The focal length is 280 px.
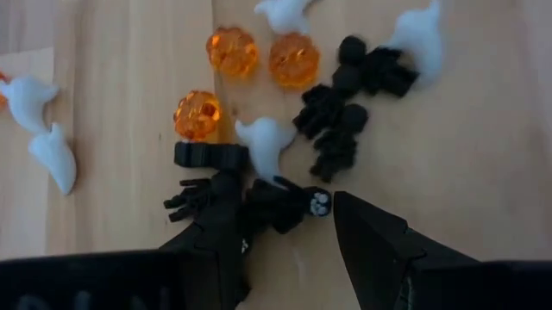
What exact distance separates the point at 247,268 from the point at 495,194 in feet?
0.354

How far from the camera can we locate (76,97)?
148 millimetres

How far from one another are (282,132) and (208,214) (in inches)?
2.20

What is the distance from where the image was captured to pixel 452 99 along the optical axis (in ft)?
0.392

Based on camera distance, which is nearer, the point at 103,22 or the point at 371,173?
the point at 371,173

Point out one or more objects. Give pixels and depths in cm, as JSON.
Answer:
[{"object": "Halloween decoration", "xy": [332, 129], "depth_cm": 11.6}]

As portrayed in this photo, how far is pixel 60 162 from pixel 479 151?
0.192 metres

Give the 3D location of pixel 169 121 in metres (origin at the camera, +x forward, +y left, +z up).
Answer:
(0.138, 0.054, 0.018)

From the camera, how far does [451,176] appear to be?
0.115 m

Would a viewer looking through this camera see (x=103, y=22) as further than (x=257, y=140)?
Yes

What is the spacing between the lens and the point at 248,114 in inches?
5.21

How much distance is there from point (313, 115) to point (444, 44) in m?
0.068

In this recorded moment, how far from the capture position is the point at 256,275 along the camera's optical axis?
122 mm

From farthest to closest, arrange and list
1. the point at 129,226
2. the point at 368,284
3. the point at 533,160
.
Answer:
1. the point at 129,226
2. the point at 533,160
3. the point at 368,284

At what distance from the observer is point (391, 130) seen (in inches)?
4.78

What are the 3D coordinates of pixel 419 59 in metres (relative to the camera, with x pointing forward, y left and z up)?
(0.118, -0.060, 0.042)

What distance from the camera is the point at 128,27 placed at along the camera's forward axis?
5.86 inches

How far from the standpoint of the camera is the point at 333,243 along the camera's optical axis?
0.119 metres
